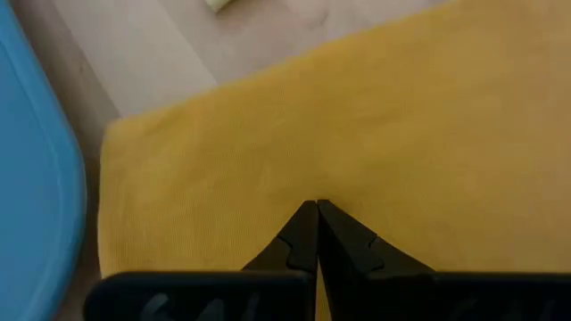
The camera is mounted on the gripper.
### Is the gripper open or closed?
The gripper looks closed, with its black fingers meeting in the middle.

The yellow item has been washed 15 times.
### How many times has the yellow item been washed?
The yellow item has been washed 15 times.

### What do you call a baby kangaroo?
A baby kangaroo is called a joey.

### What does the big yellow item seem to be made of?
Fabric or cloth

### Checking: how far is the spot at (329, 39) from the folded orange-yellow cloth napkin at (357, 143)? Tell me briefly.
They're about 4.7 cm apart.

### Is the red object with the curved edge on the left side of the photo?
There is an object with a curved edge on the left, but it is blue, not red.

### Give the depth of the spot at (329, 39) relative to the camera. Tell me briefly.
Estimated at 12.3 cm.

